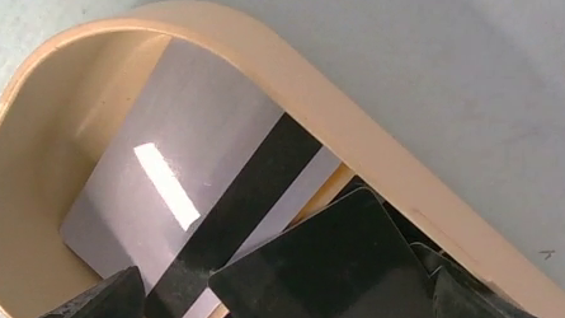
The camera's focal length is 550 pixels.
Query: If we want the credit cards located at <254, 238> and the silver card located at <156, 167> less likely to touch, which way should the credit cards located at <254, 238> be nudged sideways in the picture, right or left?
Result: right
Query: With left and right reversed by mistake, which of the silver card located at <156, 167> or the credit cards located at <254, 238> would be picked as 'the one on the right'?
Result: the silver card
Query: Were the photo printed and hung upside down on a wall, which of the silver card located at <156, 167> or the credit cards located at <254, 238> would be seen nearer the floor?
Result: the silver card
